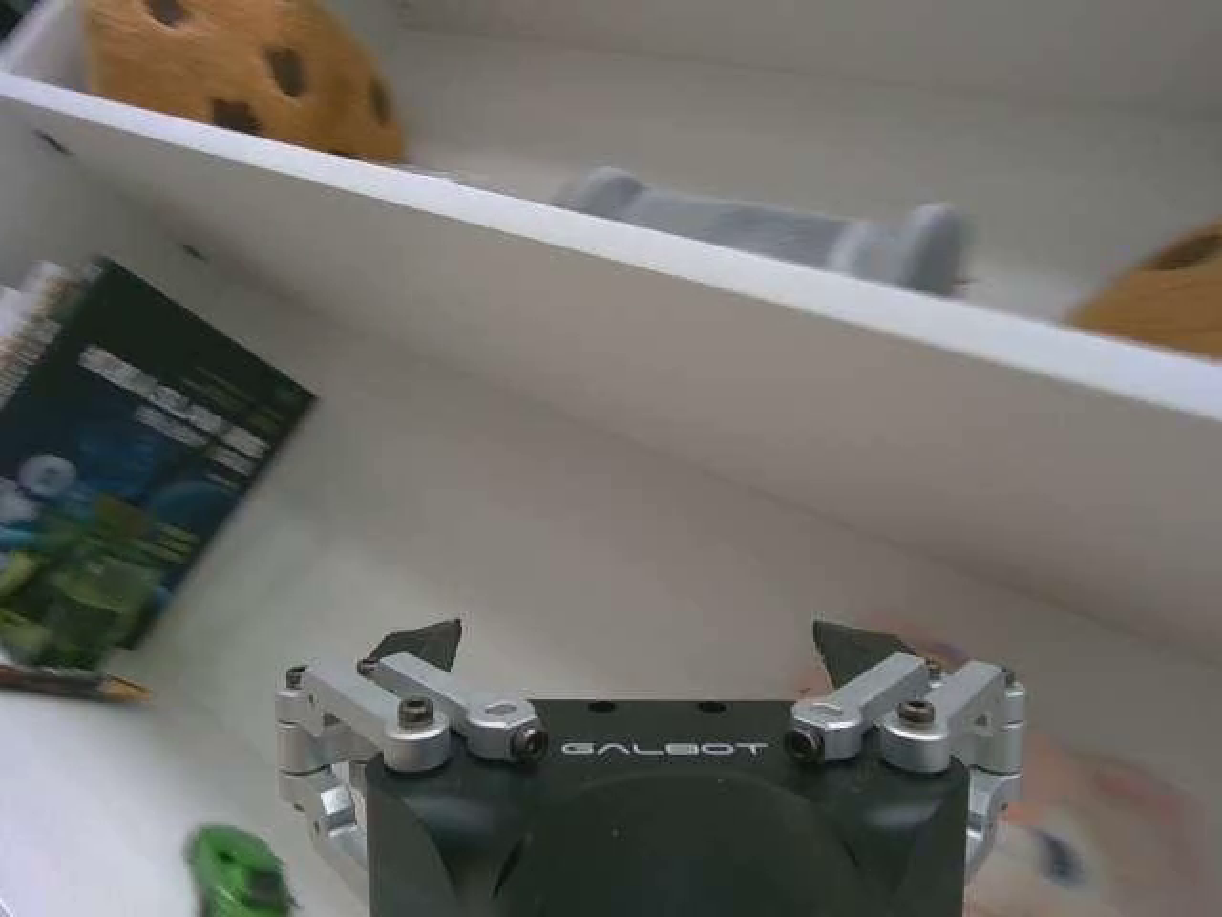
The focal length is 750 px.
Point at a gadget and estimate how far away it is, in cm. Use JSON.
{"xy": [235, 870], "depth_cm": 34.5}
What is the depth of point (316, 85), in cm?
61.4
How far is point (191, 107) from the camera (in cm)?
54.3
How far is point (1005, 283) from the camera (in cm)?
48.7
